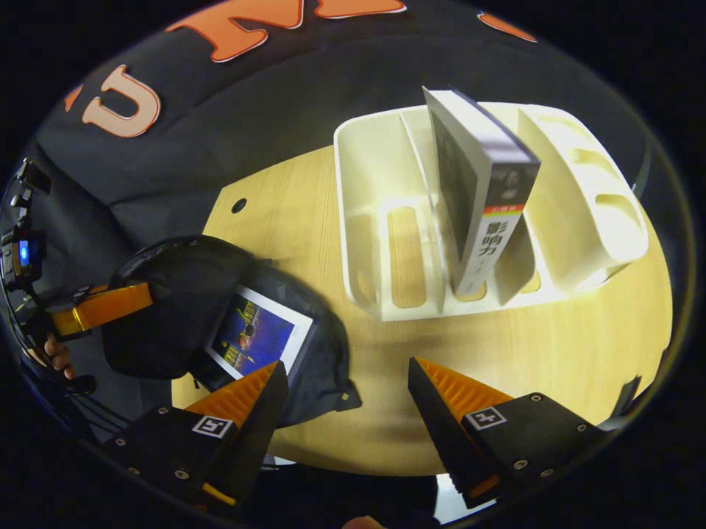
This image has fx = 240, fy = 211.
**Question:** Please report the distance between the lens and the upright book near (483, 198). Measure in inches.
**Answer:** 4.5 in.

**Question:** Please report the distance between the lens and the point at (237, 112). Measure in inches.
**Answer:** 14.3 in.

**Question:** Please report the distance between the lens and the point at (384, 380). Measure in inches.
**Answer:** 10.6 in.

**Question:** Please report the distance between the lens and the point at (219, 133). Measure in inches.
**Answer:** 16.4 in.

**Question:** Please report the distance between the lens and the point at (262, 267). Measure in inches.
**Answer:** 15.3 in.

